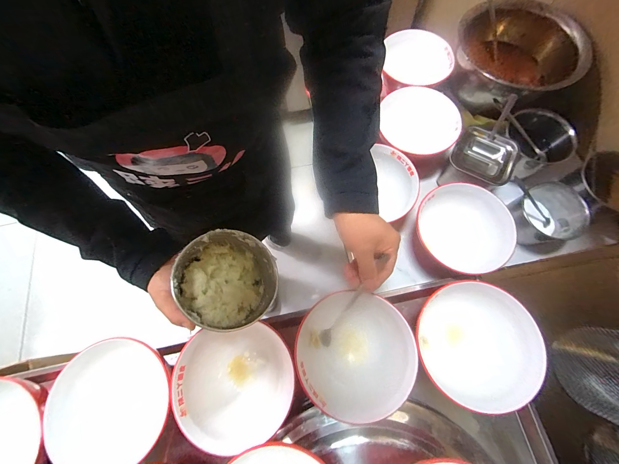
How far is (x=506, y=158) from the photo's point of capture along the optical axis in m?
0.54

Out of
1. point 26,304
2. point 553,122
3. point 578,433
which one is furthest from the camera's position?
point 26,304

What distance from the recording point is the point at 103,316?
1.55m

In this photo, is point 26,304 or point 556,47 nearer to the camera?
point 556,47

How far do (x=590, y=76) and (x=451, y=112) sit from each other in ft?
1.06

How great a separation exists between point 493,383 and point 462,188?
1.127ft

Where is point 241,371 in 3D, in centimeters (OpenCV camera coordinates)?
(-11.5, 23.6, 44.6)

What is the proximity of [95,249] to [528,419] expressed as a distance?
67.0 cm

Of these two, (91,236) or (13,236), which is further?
(13,236)

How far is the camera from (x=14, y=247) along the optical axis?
132.9cm

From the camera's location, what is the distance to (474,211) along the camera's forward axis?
20.19 inches

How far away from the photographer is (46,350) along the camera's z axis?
1234mm

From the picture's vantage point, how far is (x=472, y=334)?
0.42 meters

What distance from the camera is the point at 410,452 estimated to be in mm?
375

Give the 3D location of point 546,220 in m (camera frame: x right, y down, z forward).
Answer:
(0.491, -0.023, 0.545)

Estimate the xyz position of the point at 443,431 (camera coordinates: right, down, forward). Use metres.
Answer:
(0.202, 0.302, 0.399)

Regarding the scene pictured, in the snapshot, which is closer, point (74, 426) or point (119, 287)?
point (74, 426)

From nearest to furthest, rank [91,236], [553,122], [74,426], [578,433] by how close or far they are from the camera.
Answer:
[91,236], [74,426], [578,433], [553,122]

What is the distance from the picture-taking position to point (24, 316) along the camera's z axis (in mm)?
1210

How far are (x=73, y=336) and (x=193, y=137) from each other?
1681 mm

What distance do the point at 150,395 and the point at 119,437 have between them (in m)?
0.07

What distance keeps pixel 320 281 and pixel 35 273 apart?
142.1 cm

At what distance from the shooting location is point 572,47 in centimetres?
55.5
